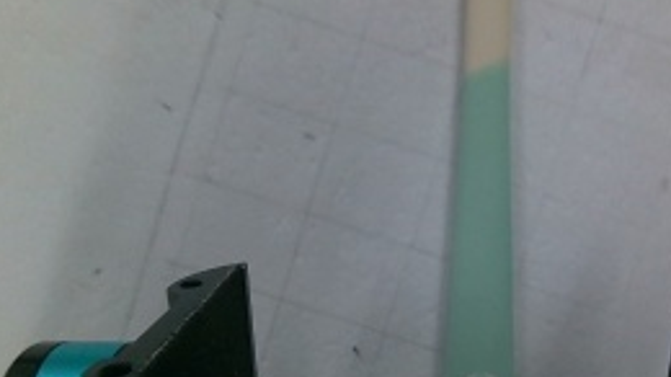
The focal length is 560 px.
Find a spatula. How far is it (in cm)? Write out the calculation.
Position in the image: (481, 318)
Edges: (452, 268), (512, 268)
Size in pixels = 512 - 452 = 60 px
Real size ≈ 1.3 cm
Distance from the camera = focal length * real size / size in pixels = 560 * 1.3 / 60 = 12.1 cm
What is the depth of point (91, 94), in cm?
12.1
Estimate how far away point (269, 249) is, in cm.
12.2
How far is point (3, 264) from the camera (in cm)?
12.2
